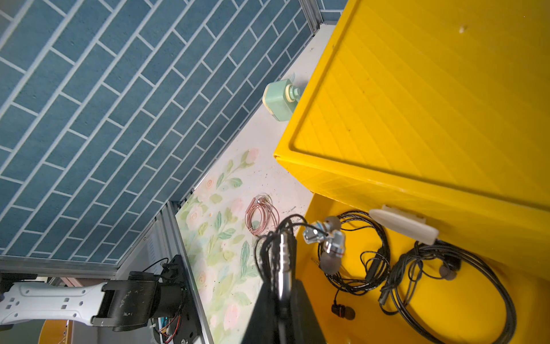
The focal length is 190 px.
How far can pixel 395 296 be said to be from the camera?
0.195 metres

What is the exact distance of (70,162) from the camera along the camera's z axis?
0.460 m

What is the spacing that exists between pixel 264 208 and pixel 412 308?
29.2 centimetres

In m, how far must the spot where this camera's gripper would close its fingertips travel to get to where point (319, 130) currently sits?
0.101

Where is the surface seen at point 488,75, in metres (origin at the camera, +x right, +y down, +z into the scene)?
(0.111, -0.050, 0.101)

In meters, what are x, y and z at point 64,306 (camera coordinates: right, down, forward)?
(-0.350, 0.195, 0.315)

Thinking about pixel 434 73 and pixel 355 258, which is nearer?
pixel 434 73

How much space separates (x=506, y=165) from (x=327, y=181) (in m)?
0.086

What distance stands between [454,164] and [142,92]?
1.947ft

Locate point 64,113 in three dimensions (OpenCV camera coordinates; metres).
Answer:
(-0.459, -0.131, 0.416)

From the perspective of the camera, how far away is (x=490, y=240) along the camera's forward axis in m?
0.096

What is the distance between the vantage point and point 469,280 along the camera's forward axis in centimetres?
17.1

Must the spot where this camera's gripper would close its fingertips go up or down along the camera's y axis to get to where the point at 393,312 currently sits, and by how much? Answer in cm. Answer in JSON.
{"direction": "down", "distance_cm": 7.3}

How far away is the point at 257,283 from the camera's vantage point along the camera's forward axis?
14.43 inches

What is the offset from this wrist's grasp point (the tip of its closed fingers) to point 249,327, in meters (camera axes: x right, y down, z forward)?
(-0.010, -0.003, -0.029)

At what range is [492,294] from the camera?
16.1cm

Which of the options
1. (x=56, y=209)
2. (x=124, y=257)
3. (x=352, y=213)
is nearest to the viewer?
(x=352, y=213)

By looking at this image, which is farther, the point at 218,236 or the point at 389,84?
the point at 218,236

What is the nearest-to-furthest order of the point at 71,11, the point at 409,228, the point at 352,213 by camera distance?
the point at 409,228 < the point at 352,213 < the point at 71,11

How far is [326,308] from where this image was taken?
218 millimetres

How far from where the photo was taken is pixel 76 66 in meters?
0.394

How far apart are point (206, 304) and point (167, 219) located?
1.005 feet

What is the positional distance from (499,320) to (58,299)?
1.864 feet

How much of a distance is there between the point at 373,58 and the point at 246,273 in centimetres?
38.1

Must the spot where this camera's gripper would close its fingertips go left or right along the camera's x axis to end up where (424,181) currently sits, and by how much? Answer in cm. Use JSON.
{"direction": "right", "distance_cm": 7.3}

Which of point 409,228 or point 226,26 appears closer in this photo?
point 409,228

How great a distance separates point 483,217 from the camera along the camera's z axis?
8.2 cm
